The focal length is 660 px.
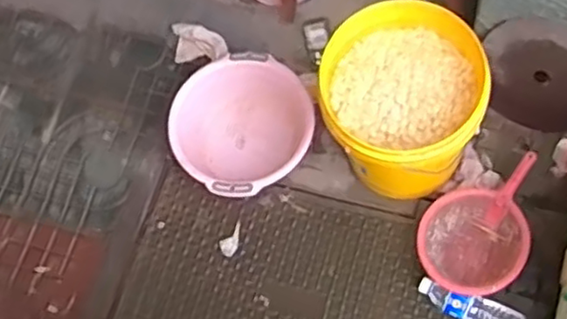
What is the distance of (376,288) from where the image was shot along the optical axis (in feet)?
4.566

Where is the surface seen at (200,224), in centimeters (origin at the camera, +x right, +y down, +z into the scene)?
(-18.1, 14.9, 152.3)

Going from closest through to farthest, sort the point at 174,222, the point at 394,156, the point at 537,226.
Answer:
the point at 394,156 → the point at 537,226 → the point at 174,222

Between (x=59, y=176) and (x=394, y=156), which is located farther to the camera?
(x=59, y=176)

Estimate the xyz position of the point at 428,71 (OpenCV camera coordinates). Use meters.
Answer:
(0.270, -0.162, 1.219)

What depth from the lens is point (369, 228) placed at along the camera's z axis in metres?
1.438

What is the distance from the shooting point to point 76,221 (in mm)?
1571

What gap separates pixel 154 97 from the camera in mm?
1647

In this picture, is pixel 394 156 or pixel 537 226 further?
pixel 537 226

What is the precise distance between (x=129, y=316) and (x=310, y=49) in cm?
72.2

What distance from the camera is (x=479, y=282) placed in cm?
129.7

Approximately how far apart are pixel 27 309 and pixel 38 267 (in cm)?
9.4

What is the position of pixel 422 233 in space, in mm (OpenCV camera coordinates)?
(293, 156, 1357)

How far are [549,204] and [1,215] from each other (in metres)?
1.225

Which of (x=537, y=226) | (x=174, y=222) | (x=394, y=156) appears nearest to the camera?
(x=394, y=156)

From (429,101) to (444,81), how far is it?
47 mm

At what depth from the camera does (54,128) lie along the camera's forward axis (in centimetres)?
165.3

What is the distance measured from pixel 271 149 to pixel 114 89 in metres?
0.424

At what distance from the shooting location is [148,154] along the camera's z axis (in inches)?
63.01

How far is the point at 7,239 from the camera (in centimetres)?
158.0

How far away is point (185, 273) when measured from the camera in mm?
1488

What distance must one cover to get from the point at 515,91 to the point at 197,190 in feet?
2.411
